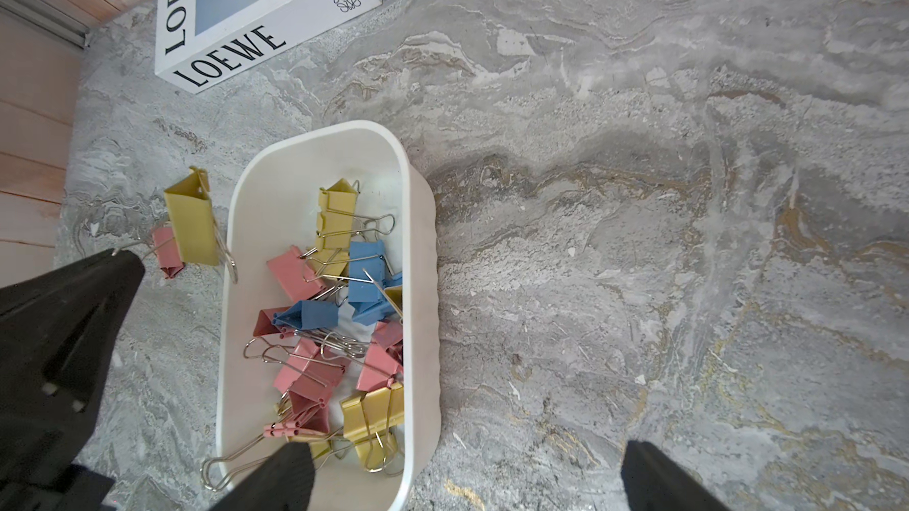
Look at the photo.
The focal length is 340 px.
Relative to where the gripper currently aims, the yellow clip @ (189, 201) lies 15.2 centimetres to the left and 3.4 centimetres up.
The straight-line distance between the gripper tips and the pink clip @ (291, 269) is 24.7 centimetres.
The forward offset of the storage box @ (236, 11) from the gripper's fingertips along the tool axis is 34.8 centimetres.
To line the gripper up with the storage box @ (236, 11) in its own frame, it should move 23.7 centimetres to the left and 14.6 centimetres up.
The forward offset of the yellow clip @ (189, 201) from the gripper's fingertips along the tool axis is 11.5 centimetres.
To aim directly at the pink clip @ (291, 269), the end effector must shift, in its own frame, down.
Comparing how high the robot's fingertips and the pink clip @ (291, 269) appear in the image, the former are lower.
